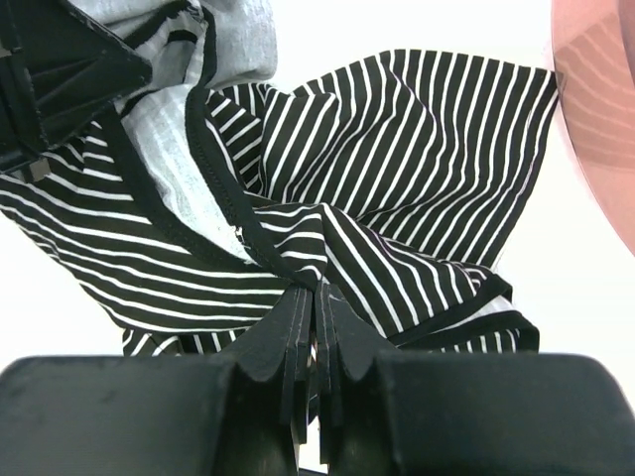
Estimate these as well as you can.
Give me the depth of the surface at (301, 135). Roughly is fine. Spell it out.

eight inches

Give the depth of the surface at (194, 54) relative to the camera. Roughly is fine. Spell it out.

nine inches

Estimate the distance between the camera and the surface at (415, 198). Roughly is fine. Spell it out.

nine inches

What's the range from the camera to the surface at (347, 107)? Roughly is fine. Spell it out.

nine inches

Are the camera and the surface at (438, 155) more than 4 inches apart? Return a boolean.

true

Please tell me the depth of the surface at (374, 184) as seen from the camera. Roughly is fine. Spell it out.

nine inches

distance from camera to the surface at (132, 19)? Roughly is fine. Spell it out.

nine inches

What's the distance between the surface at (301, 135) and the surface at (194, 54)? Roughly is fine. Spell it out.

three inches

